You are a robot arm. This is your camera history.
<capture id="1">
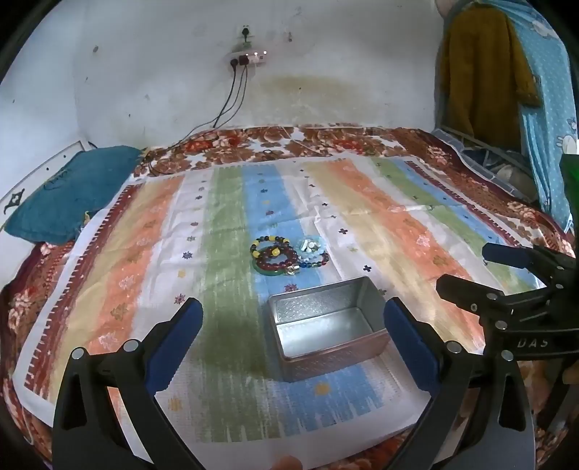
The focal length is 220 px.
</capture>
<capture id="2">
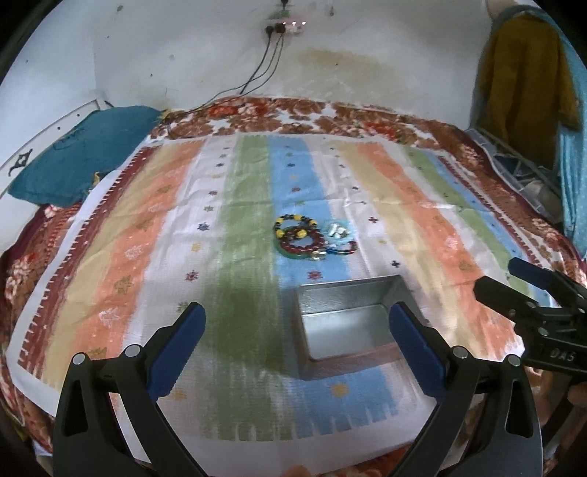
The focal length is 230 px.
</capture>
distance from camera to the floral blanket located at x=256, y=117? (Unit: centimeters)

In camera coordinates, the floral blanket located at x=256, y=117 has a depth of 83.2 centimetres.

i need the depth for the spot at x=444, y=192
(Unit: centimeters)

The spot at x=444, y=192 lies at roughly 59.5 centimetres from the camera.

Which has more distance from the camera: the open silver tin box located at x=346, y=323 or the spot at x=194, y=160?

Of the spot at x=194, y=160 and the open silver tin box located at x=346, y=323, the more distant from the viewpoint is the spot at x=194, y=160.

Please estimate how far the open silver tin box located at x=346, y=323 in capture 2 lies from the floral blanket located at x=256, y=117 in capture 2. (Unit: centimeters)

Taking depth into account, the open silver tin box located at x=346, y=323 in capture 2 and the floral blanket located at x=256, y=117 in capture 2 are 87.0 centimetres apart.

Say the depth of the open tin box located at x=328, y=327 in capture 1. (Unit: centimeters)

Relative to the camera, the open tin box located at x=328, y=327 in capture 1 sits at a depth of 30.0 centimetres.

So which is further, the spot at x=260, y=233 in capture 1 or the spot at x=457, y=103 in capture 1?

Of the pair the spot at x=260, y=233 in capture 1 and the spot at x=457, y=103 in capture 1, the one farther out is the spot at x=457, y=103 in capture 1.

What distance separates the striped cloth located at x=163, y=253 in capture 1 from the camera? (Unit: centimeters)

The striped cloth located at x=163, y=253 in capture 1 is at a depth of 41.4 centimetres.

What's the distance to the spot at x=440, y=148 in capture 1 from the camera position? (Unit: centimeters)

The photo places the spot at x=440, y=148 in capture 1 at a depth of 98.8 centimetres.

